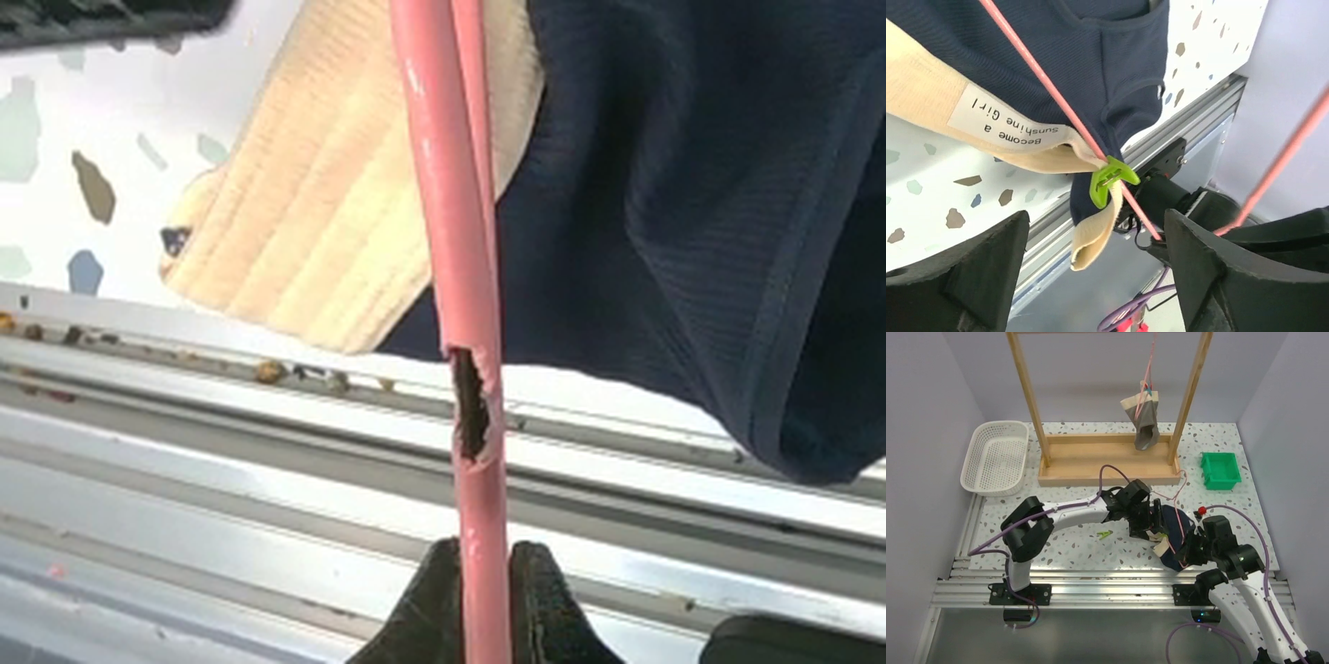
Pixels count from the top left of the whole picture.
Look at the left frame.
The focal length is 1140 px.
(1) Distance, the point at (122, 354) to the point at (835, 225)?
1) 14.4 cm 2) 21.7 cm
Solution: 2
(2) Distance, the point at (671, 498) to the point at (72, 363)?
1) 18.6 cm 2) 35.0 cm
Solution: 1
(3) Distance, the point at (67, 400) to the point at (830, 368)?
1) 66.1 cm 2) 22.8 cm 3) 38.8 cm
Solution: 2
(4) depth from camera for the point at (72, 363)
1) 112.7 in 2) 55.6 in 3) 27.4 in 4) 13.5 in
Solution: 4
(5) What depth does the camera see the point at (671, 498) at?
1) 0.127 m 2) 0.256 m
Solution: 2
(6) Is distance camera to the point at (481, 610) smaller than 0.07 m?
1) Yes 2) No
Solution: 2
